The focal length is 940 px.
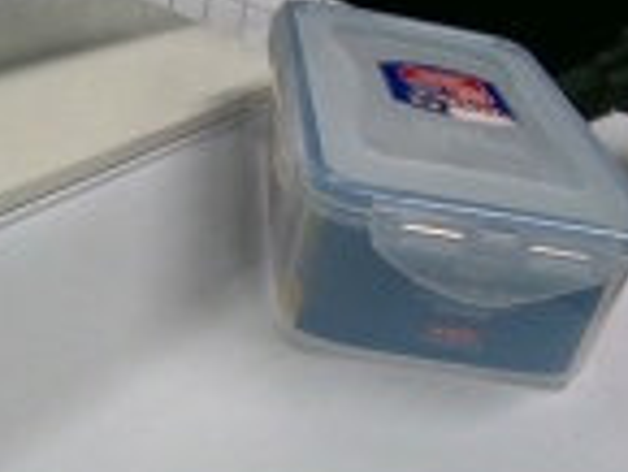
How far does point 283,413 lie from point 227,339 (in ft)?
0.123

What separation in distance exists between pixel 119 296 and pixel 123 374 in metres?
0.040

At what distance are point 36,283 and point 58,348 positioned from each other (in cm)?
3.5

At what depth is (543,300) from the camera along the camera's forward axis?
0.314m

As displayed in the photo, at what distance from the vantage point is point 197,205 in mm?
392

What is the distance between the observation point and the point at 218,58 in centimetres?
50.2

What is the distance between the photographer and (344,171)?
0.301 meters

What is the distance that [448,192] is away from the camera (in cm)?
30.5

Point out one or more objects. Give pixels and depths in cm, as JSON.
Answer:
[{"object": "blue-rimmed snap lid", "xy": [448, 119], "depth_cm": 35.8}]

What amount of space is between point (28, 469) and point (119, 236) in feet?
0.414

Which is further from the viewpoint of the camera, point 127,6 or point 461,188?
point 127,6

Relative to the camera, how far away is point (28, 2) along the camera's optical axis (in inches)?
20.28

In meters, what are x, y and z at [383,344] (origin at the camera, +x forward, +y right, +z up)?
(0.324, 0.023, -0.037)

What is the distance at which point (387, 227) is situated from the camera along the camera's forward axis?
0.297 metres

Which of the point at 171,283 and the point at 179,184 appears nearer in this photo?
the point at 171,283

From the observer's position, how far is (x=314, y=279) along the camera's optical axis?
1.015ft

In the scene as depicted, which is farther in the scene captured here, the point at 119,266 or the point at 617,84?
the point at 617,84

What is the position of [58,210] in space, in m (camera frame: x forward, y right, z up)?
(0.361, -0.100, 0.010)
